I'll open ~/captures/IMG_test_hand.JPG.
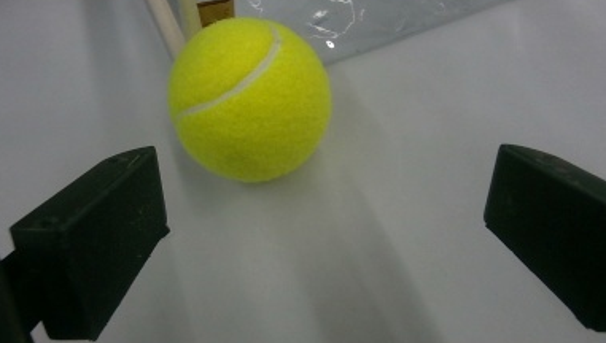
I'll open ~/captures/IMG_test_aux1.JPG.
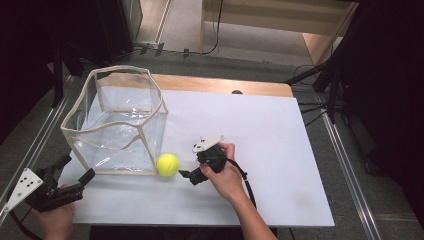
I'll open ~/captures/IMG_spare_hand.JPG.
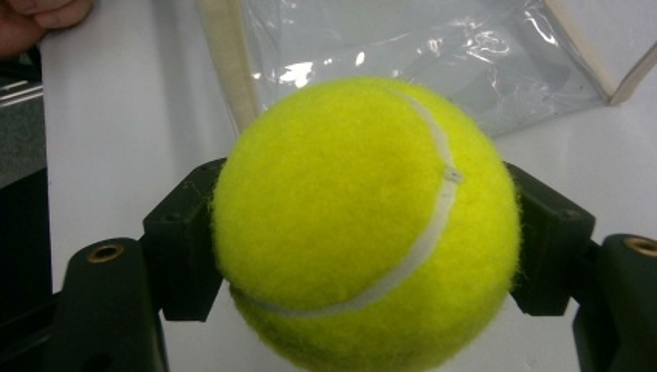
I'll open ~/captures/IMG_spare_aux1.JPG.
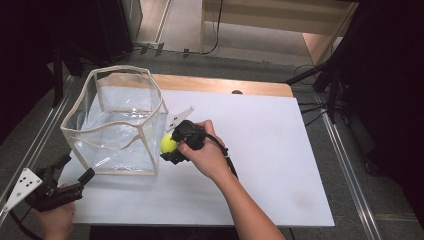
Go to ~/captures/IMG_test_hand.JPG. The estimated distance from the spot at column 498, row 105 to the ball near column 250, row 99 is 13.9 centimeters.
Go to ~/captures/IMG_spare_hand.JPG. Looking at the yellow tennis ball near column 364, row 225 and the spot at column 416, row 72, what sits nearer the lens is the yellow tennis ball near column 364, row 225.
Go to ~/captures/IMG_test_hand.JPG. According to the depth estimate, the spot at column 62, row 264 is 5.8 centimeters from the camera.
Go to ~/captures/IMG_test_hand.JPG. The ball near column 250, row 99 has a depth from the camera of 11.6 centimeters.
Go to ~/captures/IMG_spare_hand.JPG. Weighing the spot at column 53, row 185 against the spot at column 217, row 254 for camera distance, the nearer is the spot at column 217, row 254.
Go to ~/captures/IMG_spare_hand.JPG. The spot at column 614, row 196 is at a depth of 20.4 centimeters.
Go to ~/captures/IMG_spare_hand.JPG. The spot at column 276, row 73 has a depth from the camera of 25.0 centimeters.
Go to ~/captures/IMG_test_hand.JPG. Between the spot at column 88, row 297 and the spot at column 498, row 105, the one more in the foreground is the spot at column 88, row 297.
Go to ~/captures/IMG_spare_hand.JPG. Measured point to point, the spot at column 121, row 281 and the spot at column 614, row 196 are 25.7 centimeters apart.
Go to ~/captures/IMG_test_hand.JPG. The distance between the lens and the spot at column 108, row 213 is 6.8 centimeters.
